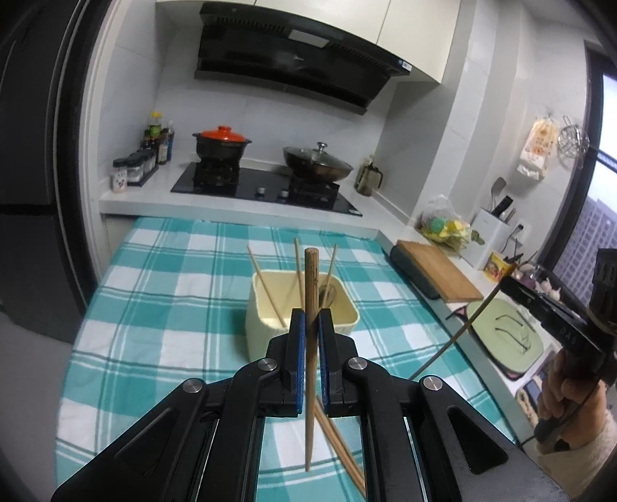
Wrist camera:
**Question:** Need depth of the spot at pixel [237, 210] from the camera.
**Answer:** roughly 28.6 inches

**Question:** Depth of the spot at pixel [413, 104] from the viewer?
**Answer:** roughly 39.8 inches

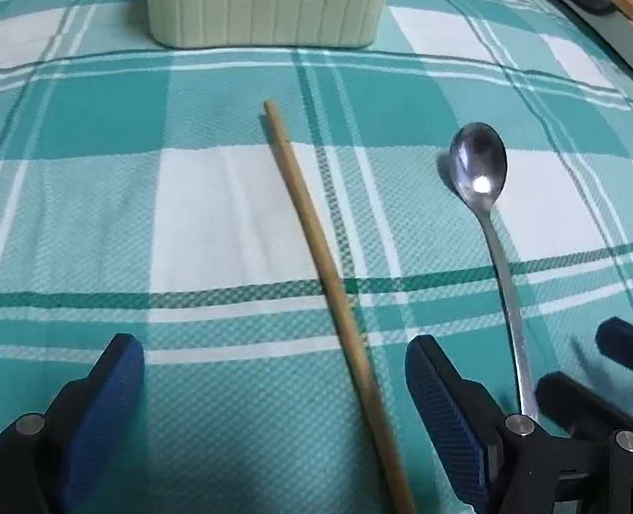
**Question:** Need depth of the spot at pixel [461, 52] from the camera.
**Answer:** roughly 11.1 inches

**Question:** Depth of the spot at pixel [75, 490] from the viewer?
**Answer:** roughly 2.4 inches

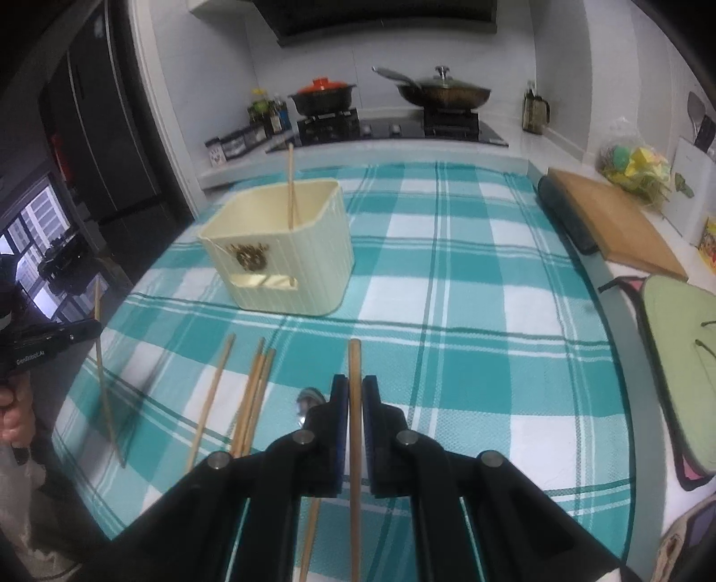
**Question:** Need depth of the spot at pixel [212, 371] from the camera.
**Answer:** roughly 11.7 inches

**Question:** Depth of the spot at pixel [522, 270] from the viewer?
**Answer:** roughly 13.1 inches

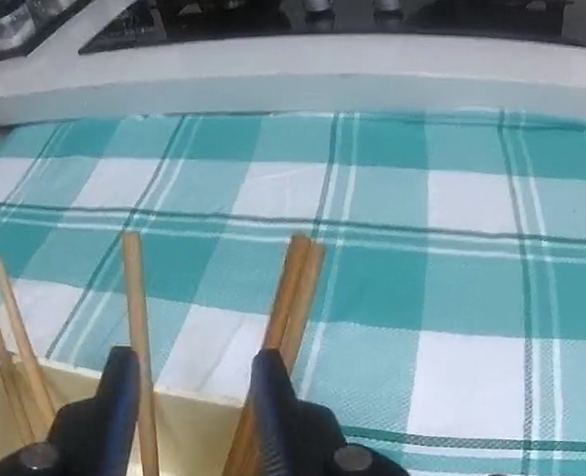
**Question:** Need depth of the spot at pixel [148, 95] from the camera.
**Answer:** roughly 21.2 inches

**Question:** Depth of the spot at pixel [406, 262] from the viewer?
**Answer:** roughly 14.7 inches

